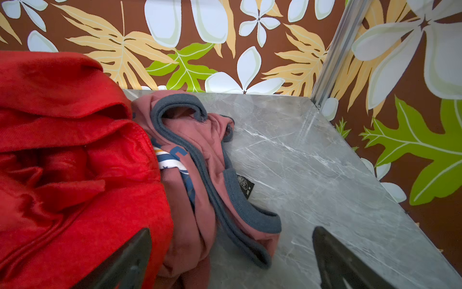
From the tips of the fingers, how far forward along the approach axis is the dusty rose garment at pixel <204, 134> (m)? Digits only. -> 0.153
From the tips of the fingers, how far forward along the approach axis is the cloth at pixel <82, 193> (m)? Digits only. -> 0.016
how far is the cloth at pixel <82, 193> off the gripper line vertically in the hand cam
Answer in m. Digits only. Count down as positive. -> -0.017
